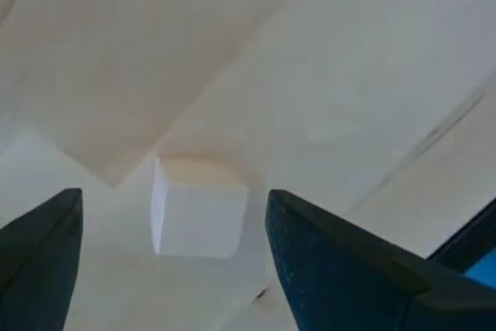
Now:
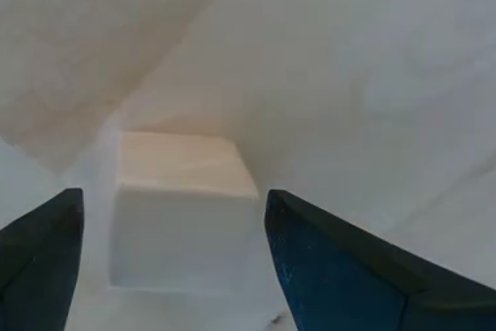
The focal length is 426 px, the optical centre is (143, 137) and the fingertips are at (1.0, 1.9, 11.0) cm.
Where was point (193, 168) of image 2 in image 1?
[210, 176]
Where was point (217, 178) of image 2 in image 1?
[222, 184]
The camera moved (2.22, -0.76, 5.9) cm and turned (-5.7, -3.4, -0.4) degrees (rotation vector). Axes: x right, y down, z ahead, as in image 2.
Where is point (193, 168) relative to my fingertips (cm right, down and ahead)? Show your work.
Match in image 1: (210, 176)
Lens distortion: small
Corrected for the turn = (210, 176) rotated by (5.7, 3.4, 0.4) degrees = (236, 134)
Shift in x = 236 - 193 = 43 px
Pixels from centre = 236 - 143 = 93 px
Depth = (focal length · move right - pixels from centre · move ahead) / shift = (426 · 2.22 - 93 · 5.9) / 43 = (945.72 - 548.7) / 43 = 397.02 / 43 = 9.2 cm
Right of the camera = (x - centre x) · depth / focal length = (193 - 143) · 9.2 / 426 = 1.1 cm
Down from the camera = (y - centre y) · depth / focal length = (168 - 137) · 9.2 / 426 = 0.7 cm
Offset = (right, down, depth) - fingertips = (1.1, 0.7, 9.2) - (1.0, 1.9, 11.0) = (0.1, -1.2, -1.8) cm
Between the fingers? maybe
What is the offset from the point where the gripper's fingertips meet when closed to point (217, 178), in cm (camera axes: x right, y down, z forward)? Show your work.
Match in image 1: (222, 184)
Lens distortion: small
Corrected for the turn = (222, 184) rotated by (5.7, 3.4, 0.4) degrees = (248, 142)
Shift in y = 142 - 178 = -36 px
Pixels from centre = 142 - 137 = 5 px
Depth = (focal length · move down - pixels from centre · move ahead) / shift = (426 · (-0.76) - 5 · 5.9) / (-36) = (-323.76 - 29.5) / (-36) = -353.26 / (-36) = 9.8 cm
Right of the camera = (x - centre x) · depth / focal length = (217 - 143) · 9.8 / 426 = 1.7 cm
Down from the camera = (y - centre y) · depth / focal length = (178 - 137) · 9.8 / 426 = 0.9 cm
Offset = (right, down, depth) - fingertips = (1.7, 0.9, 9.8) - (1.0, 1.9, 11.0) = (0.7, -1.0, -1.2) cm
Between the fingers? maybe
